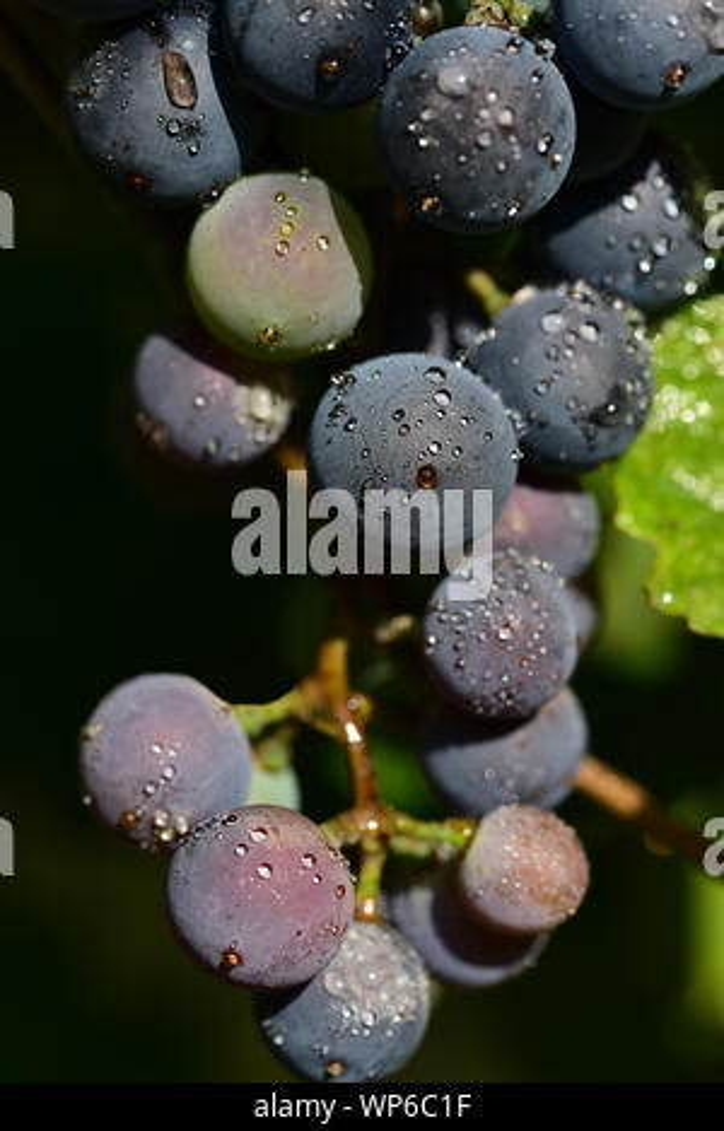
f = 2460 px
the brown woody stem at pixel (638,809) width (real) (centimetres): 0.3
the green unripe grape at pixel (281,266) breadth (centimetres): 1.3
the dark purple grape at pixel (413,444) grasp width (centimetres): 1.4
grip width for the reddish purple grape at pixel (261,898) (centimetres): 1.3
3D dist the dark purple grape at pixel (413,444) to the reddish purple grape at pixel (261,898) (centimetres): 3.2
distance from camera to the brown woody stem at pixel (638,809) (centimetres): 19.0
